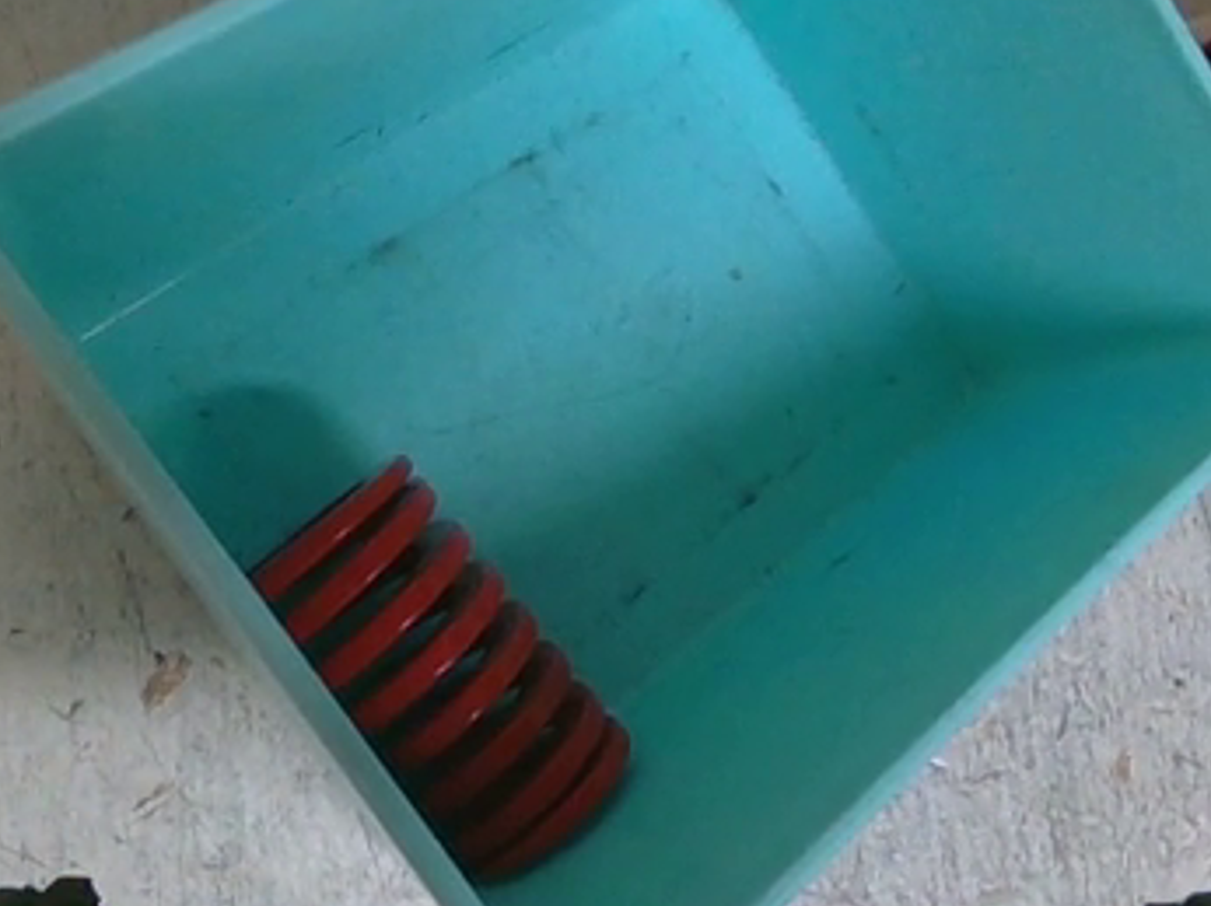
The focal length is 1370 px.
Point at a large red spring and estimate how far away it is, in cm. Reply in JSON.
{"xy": [411, 631], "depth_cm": 17.5}
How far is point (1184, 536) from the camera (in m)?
0.264
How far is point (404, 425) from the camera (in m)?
0.205
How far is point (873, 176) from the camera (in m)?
0.234
